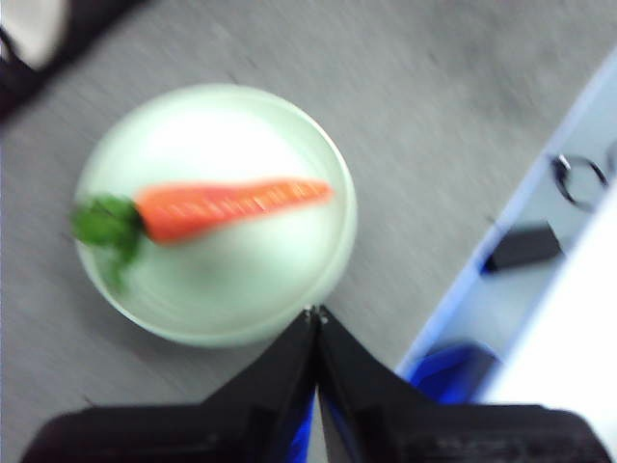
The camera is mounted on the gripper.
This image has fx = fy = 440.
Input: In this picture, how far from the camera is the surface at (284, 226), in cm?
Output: 34.0 centimeters.
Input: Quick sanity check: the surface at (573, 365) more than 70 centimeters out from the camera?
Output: No.
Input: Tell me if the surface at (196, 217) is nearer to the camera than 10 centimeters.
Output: No.
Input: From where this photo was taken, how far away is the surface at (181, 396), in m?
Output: 0.297 meters.
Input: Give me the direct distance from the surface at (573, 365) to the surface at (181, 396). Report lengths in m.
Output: 0.276 meters.
